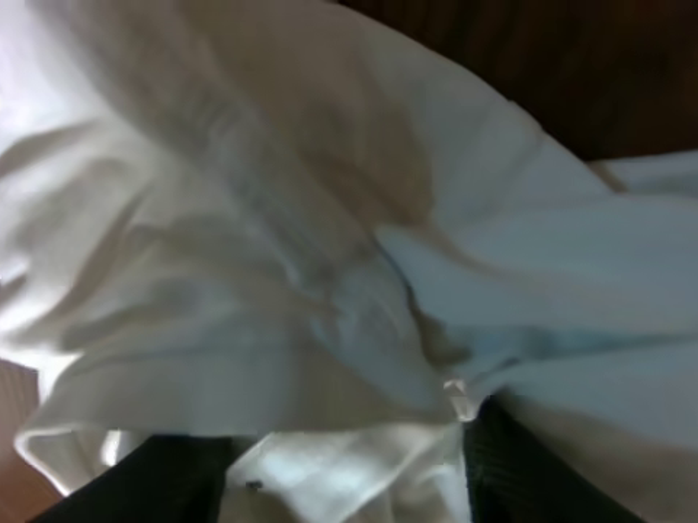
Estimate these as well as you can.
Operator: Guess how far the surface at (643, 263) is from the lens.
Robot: 6.9 centimetres
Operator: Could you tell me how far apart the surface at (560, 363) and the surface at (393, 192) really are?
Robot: 3.9 centimetres
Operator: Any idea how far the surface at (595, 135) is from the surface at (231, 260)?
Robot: 6.2 centimetres
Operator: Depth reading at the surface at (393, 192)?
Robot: 8.0 centimetres
